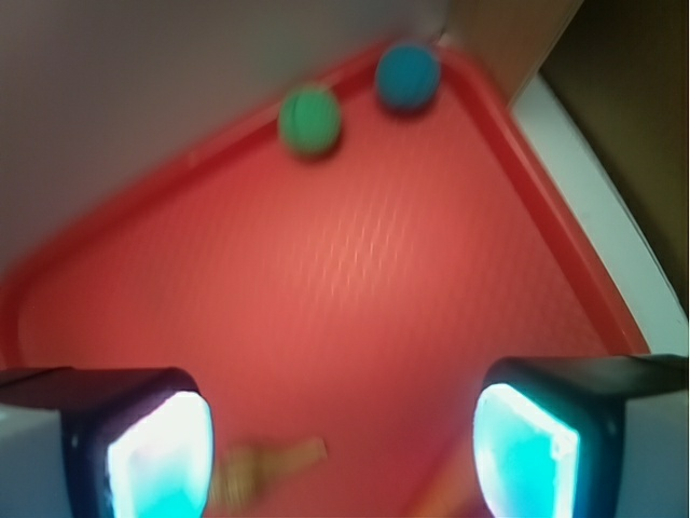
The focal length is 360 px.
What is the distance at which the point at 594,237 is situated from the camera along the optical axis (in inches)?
8.86

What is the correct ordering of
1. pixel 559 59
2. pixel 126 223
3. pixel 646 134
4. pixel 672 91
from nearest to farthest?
pixel 672 91 < pixel 646 134 < pixel 559 59 < pixel 126 223

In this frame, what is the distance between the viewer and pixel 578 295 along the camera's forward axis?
21.5cm

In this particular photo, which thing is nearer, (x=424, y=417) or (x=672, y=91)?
(x=672, y=91)

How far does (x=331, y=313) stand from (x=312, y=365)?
0.036 m

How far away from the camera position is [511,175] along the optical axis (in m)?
0.226

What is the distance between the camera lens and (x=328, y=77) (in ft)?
0.777

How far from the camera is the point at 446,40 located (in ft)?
0.824

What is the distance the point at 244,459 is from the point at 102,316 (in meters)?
0.148

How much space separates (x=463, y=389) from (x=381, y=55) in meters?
0.225

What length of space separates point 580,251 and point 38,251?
0.377m

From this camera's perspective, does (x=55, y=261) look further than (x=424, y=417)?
Yes

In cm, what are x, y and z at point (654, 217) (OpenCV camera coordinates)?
(20.5, -2.9, 20.4)

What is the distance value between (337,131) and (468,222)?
10.3 centimetres

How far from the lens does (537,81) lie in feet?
0.789

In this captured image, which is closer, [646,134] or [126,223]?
[646,134]

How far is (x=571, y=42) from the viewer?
20.1cm

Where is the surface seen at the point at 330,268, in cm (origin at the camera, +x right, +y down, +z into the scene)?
(0.1, 0.3, 23.9)

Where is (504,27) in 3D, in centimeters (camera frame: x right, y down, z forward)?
(9.9, -13.3, 18.8)

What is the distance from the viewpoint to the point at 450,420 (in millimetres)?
219

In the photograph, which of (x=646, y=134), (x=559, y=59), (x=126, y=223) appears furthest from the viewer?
(x=126, y=223)

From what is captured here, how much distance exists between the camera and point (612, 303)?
0.200 meters

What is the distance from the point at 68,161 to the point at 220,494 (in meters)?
0.231
